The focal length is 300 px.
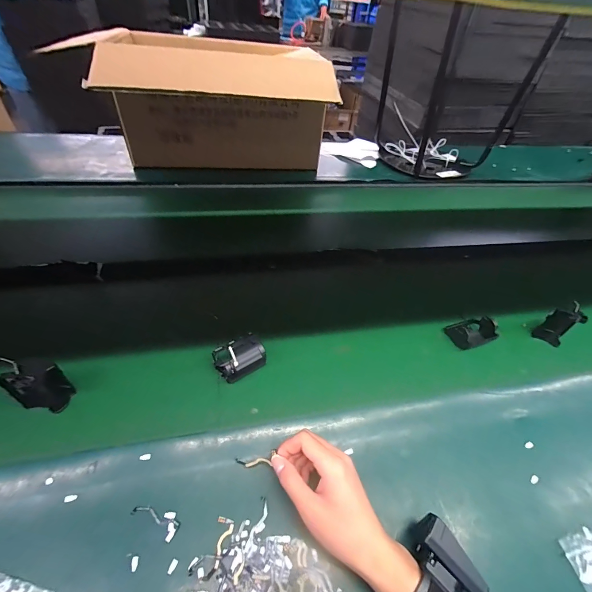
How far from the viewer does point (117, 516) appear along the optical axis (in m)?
0.31

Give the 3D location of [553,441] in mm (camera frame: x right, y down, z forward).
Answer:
(347, 196, 408)

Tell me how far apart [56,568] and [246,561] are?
0.18m

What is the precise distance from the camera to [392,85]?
116.4 cm

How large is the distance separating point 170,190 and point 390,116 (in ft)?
3.04

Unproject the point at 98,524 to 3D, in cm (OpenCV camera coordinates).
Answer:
(-20.3, 23.4, 31.0)

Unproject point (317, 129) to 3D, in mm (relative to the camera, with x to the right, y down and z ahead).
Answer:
(59, -456, 827)

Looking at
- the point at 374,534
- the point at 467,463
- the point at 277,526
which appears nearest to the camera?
the point at 374,534

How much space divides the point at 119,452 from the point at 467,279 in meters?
0.98

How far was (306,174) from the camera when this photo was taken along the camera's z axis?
0.91 metres

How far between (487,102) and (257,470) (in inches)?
54.11

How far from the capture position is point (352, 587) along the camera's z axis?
0.30 metres

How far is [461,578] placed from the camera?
28.3 centimetres

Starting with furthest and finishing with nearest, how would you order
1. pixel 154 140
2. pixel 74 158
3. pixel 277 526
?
1. pixel 74 158
2. pixel 154 140
3. pixel 277 526

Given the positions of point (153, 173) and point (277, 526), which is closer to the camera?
point (277, 526)

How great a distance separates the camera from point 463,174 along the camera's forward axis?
3.172 feet

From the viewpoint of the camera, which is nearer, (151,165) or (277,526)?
(277,526)

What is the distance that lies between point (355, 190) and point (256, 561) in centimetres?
90.5

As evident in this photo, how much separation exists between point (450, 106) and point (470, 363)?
0.98 meters

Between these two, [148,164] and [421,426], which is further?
[148,164]

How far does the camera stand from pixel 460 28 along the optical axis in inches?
34.94

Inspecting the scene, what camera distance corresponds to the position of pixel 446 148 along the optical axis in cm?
100.1

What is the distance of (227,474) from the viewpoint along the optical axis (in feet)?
1.14
